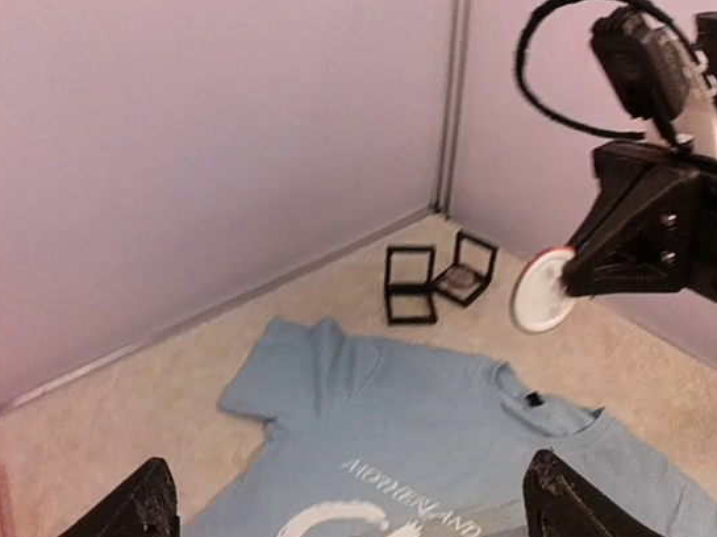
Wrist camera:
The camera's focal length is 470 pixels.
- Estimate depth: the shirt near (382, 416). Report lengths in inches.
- 20.0 in.
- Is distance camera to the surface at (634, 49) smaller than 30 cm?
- Yes.
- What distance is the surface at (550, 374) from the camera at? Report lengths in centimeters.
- 56.4 cm.
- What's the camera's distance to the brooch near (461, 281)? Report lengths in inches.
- 28.1 in.
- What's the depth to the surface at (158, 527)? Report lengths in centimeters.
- 8.4 cm.
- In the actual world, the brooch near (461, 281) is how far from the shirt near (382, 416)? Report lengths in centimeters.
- 28.6 cm.
